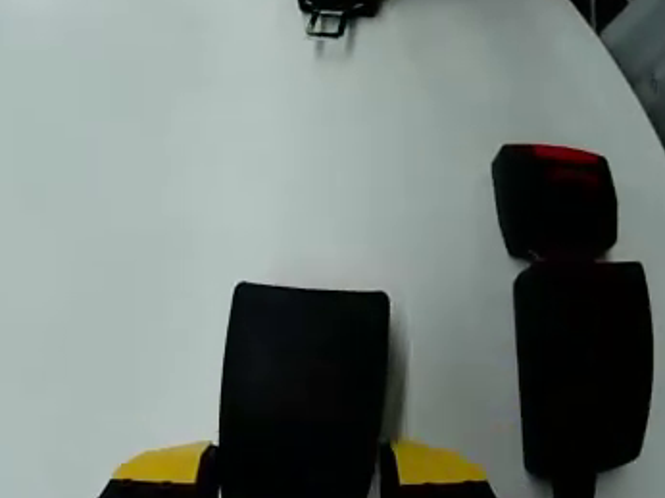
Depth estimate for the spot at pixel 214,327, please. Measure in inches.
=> The camera is 6.1in from the spot at pixel 214,327.
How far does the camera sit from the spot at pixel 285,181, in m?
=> Estimated at 0.179m.
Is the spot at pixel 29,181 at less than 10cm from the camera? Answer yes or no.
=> No
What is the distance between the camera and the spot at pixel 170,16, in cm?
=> Maybe 24.2cm.
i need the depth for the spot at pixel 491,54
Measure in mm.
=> 212mm from the camera.
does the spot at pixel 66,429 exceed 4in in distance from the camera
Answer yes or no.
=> Yes
